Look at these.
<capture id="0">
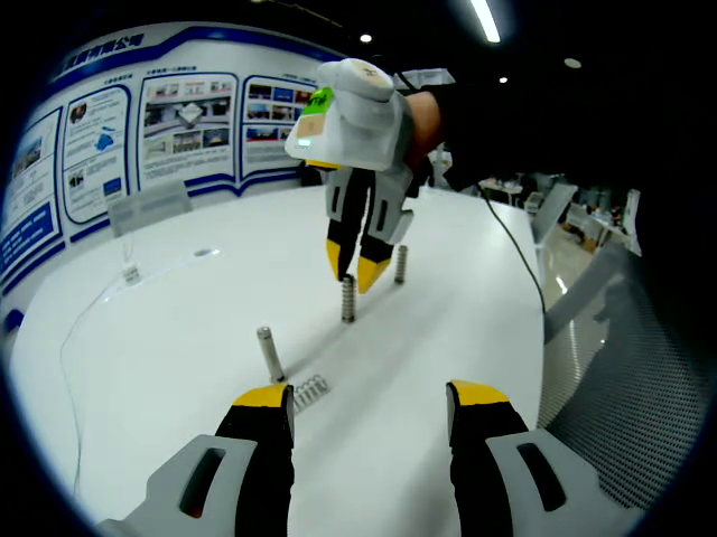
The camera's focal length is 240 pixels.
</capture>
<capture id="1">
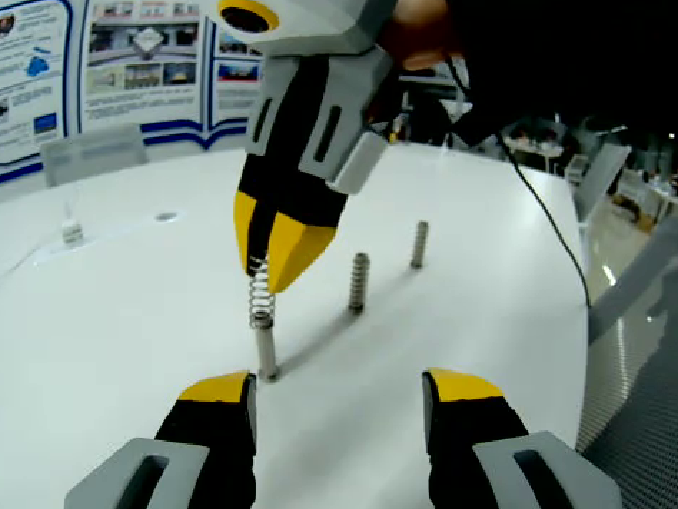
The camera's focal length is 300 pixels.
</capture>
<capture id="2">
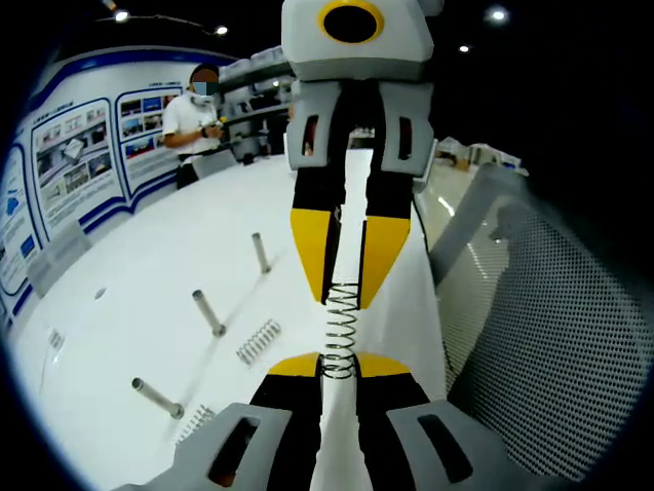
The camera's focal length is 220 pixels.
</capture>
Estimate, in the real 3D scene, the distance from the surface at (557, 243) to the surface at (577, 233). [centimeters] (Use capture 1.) 13.9
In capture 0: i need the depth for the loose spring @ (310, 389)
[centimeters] 17.5
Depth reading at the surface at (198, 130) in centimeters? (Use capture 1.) 195.3
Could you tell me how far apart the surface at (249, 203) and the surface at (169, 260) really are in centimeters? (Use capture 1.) 24.0
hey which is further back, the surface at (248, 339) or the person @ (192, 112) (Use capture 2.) person @ (192, 112)
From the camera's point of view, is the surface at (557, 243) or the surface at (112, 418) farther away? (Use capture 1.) surface at (557, 243)
